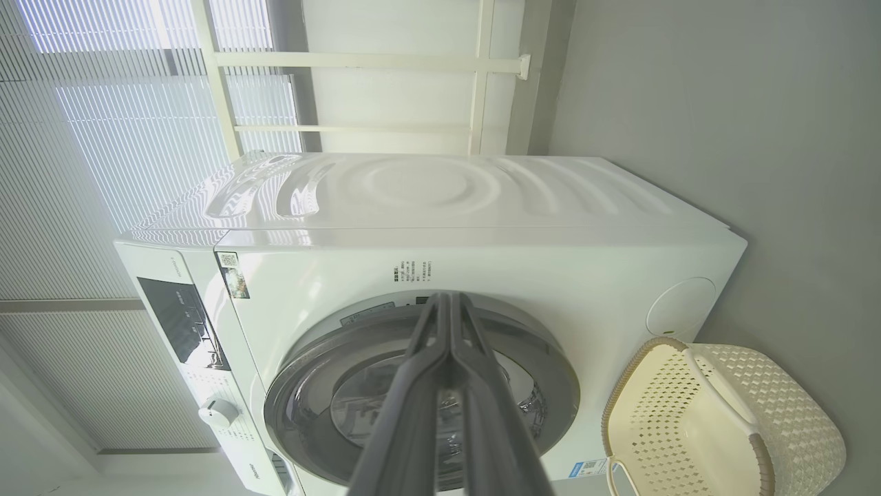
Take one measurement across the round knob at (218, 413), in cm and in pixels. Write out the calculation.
Actual span ≈ 5.3 cm
Edges: (202, 404), (232, 421)
Span in the image = √((232 - 202)² + (421 - 404)²) = 34 px
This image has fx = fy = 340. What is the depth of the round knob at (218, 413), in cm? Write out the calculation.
Distance = focal length · actual span / span in the image = 340 · 5.3 / 34 = 53.0 cm
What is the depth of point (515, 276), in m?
0.438
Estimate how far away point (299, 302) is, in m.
0.432
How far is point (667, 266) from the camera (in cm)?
45.0
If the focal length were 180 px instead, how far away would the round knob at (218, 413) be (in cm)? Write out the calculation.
Distance = focal length · actual span / span in the image = 180 · 5.3 / 34 = 28.1 cm
